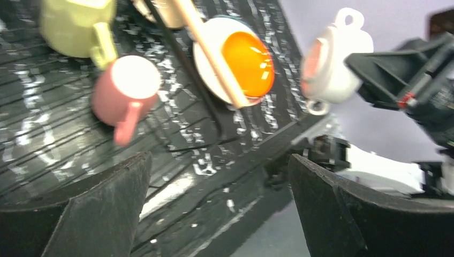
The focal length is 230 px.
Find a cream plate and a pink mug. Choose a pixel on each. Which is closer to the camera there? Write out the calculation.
Cream plate: at (222, 26), depth ≈ 51.7 cm
Pink mug: at (127, 88), depth ≈ 27.7 cm
Comparison: 27.7 < 51.7
Answer: pink mug
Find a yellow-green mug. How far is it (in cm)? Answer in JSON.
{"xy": [74, 20], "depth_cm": 27.8}
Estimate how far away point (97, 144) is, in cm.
36.0
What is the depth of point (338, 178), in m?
0.100
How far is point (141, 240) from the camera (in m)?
0.375
